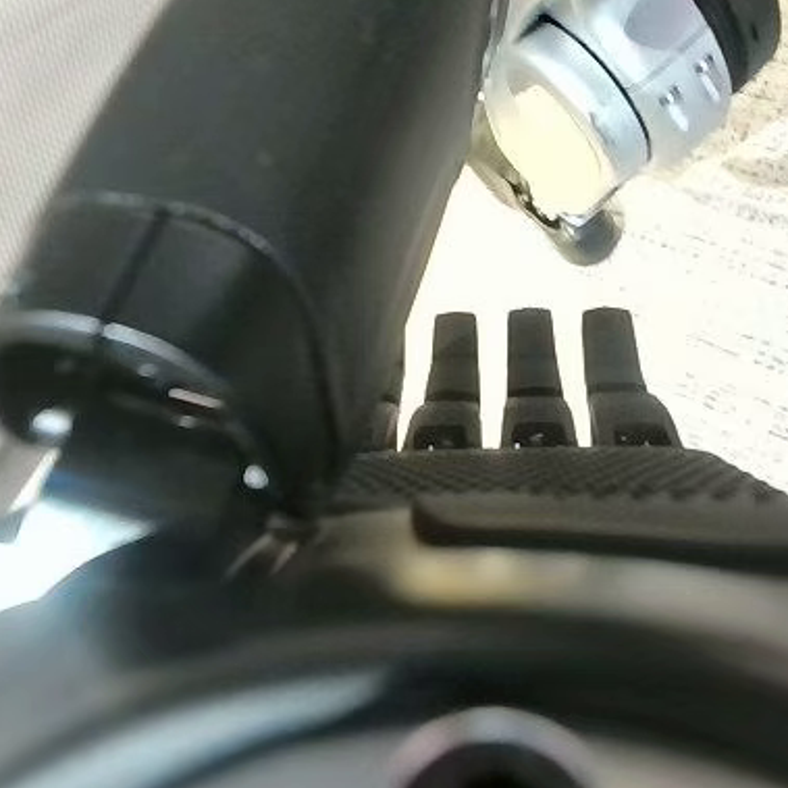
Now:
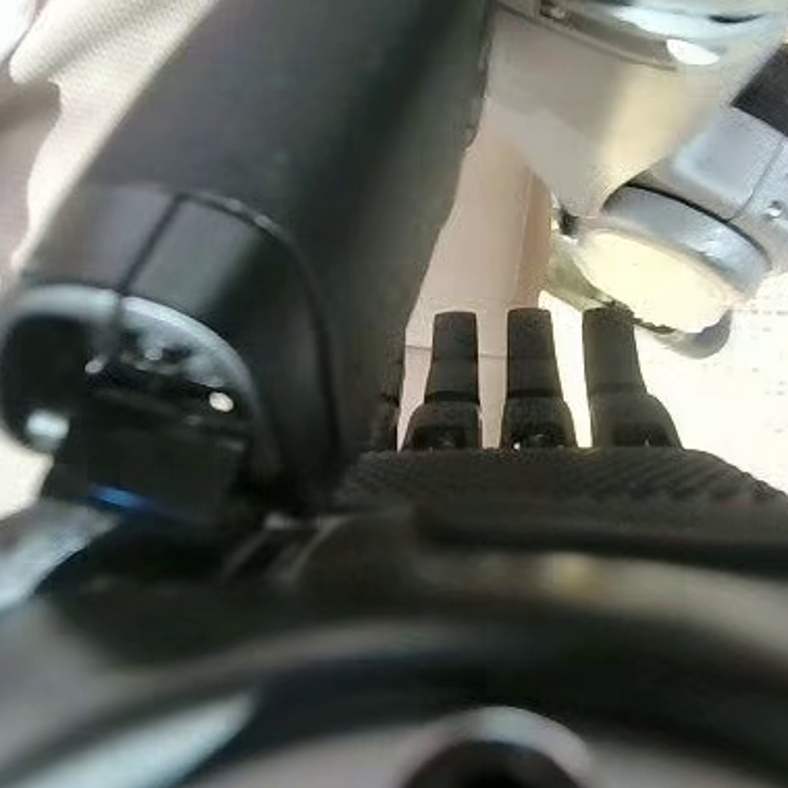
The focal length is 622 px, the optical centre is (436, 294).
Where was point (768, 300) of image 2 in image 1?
[658, 231]
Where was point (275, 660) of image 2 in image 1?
on the gripper
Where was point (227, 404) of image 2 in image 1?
moved
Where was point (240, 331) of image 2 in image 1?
on the gripper
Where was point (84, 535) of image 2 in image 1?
moved
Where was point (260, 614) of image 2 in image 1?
on the gripper
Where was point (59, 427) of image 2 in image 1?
on the gripper
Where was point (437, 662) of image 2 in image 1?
on the gripper
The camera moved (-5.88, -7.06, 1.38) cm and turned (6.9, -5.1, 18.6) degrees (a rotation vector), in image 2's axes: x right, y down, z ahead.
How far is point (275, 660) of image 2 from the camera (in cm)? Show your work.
Same point in image 1: it moves with the camera, so can't triangulate
Depth ≈ 4.7 cm
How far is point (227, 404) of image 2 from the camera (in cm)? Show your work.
Same point in image 1: it moved, so can't triangulate
Depth ≈ 5.5 cm
